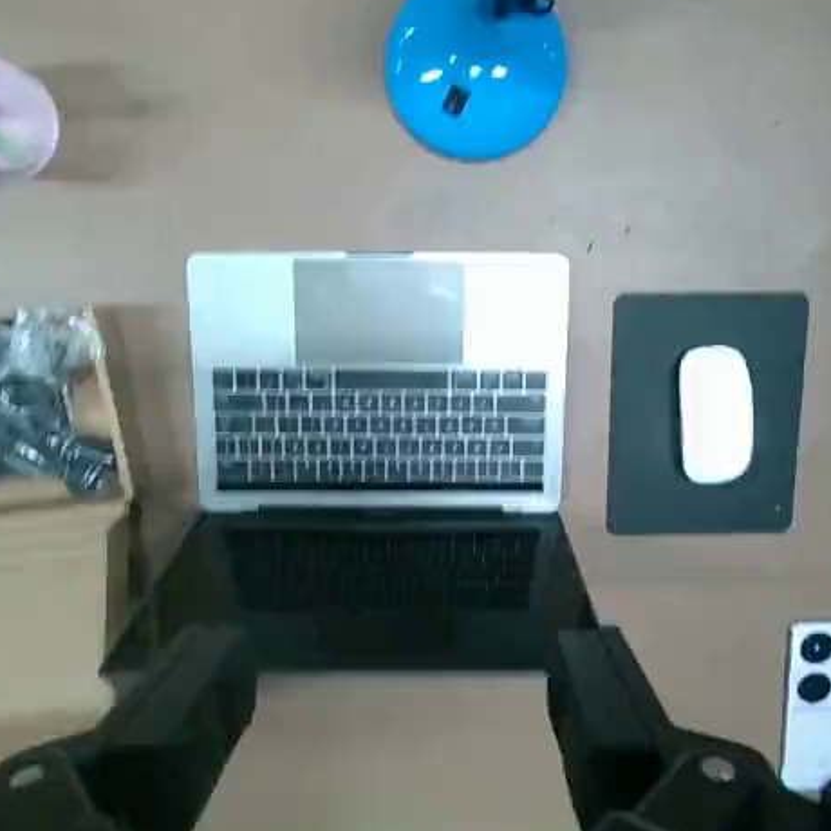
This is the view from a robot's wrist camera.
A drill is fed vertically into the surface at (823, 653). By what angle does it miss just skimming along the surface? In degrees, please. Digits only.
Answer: 89
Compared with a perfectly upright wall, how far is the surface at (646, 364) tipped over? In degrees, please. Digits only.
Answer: 89
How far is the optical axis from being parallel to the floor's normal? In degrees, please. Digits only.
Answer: 10
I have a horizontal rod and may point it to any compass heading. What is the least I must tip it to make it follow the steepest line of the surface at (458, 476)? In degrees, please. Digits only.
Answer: 0
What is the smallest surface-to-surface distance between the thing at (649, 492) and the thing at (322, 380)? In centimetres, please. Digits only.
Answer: 3.9
